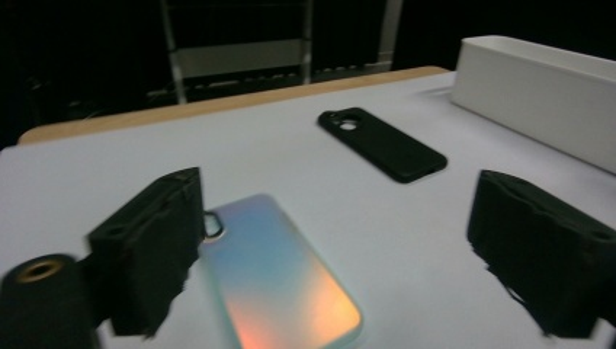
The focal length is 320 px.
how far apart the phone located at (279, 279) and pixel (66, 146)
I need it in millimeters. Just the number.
294
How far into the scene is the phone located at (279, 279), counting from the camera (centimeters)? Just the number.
21.8
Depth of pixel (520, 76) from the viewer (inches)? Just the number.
15.7
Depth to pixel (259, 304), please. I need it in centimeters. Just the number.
20.2
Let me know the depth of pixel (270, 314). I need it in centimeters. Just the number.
19.7
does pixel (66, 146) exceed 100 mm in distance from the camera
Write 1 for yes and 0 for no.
1
